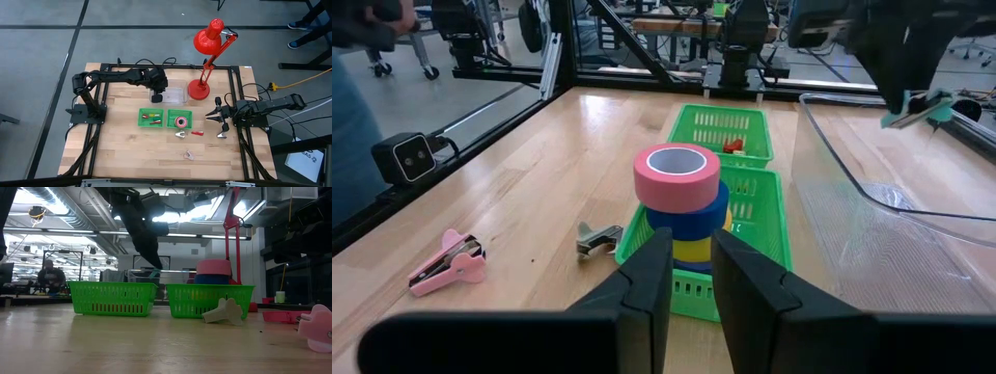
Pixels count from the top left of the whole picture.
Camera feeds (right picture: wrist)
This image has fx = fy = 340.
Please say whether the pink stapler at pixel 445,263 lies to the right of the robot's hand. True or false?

false

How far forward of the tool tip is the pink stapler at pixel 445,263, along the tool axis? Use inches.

5.1

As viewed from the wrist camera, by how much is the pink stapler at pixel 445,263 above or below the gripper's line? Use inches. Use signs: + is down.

+3.7

